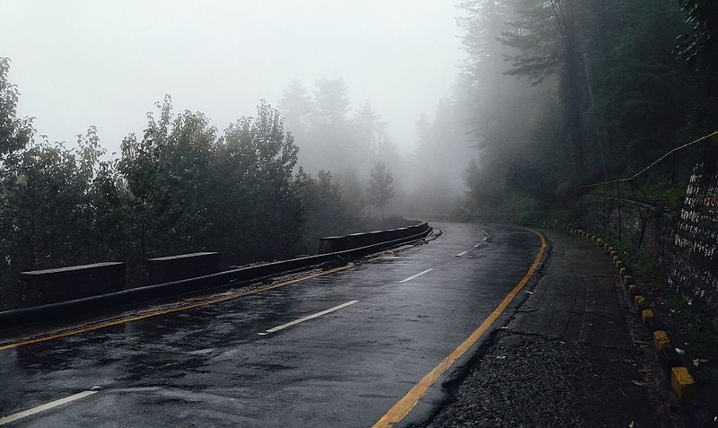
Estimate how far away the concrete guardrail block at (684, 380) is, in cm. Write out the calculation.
Edge pixels: (680, 366), (680, 398)
Actual size: about 33.1 cm
Size in pixels = 398 - 366 = 32 px
Focal length: about 540 px
Depth = focal length * actual size / size in pixels = 540 * 33.1 / 32 = 558.6 cm
